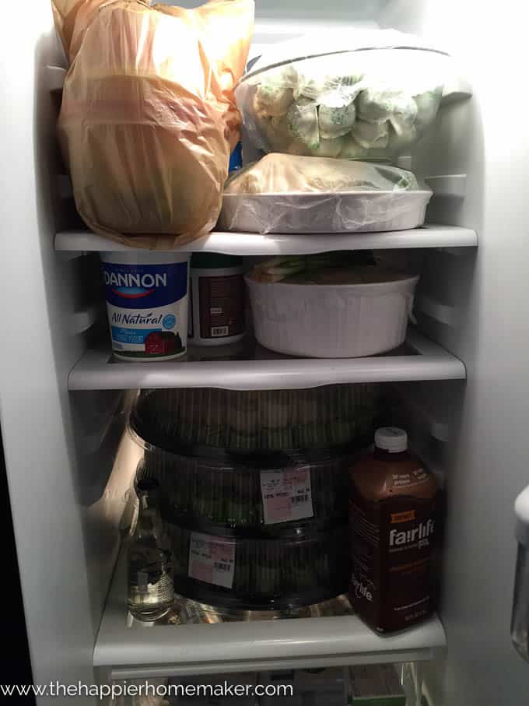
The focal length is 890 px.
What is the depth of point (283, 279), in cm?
106.5
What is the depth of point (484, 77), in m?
1.00
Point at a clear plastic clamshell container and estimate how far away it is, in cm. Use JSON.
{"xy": [257, 419], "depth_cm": 116.0}
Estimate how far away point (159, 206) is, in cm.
93.8
